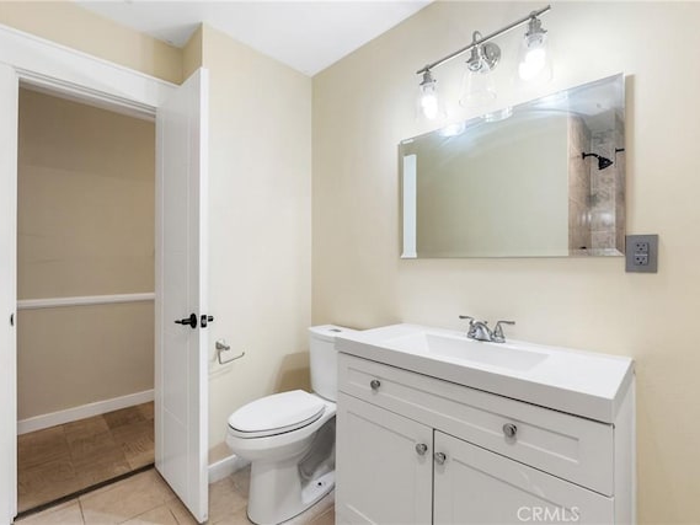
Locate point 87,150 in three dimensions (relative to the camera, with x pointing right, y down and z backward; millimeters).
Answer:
(-1930, -825, -2621)

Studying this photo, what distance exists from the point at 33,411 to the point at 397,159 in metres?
2.89

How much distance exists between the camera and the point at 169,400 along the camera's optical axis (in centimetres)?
182

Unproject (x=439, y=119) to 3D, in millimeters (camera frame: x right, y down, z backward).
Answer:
(421, -669, -1664)

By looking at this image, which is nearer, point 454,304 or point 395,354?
point 395,354

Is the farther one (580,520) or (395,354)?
(395,354)

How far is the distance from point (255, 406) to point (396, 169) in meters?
1.38

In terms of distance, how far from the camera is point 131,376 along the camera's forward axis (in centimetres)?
285

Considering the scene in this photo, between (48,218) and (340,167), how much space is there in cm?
209

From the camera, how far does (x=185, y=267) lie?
164 cm

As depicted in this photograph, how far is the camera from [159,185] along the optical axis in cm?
190

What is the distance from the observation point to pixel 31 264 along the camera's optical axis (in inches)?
95.8

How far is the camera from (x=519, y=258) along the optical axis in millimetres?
1416

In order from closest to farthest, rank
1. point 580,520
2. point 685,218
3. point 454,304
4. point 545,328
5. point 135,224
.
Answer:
point 580,520
point 685,218
point 545,328
point 454,304
point 135,224

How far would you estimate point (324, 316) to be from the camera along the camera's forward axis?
2.28m

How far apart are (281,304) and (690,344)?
1.86 metres

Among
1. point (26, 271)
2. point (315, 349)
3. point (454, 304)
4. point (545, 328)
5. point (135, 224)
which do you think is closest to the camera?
point (545, 328)

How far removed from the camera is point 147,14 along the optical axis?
1.75 metres

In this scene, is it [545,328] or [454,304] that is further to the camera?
[454,304]

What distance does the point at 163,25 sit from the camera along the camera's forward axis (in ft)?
6.02

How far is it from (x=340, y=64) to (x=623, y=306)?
1936mm

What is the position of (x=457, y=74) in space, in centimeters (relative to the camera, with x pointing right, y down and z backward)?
(48, -85, -160)

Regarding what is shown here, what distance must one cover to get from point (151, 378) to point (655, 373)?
10.7 feet
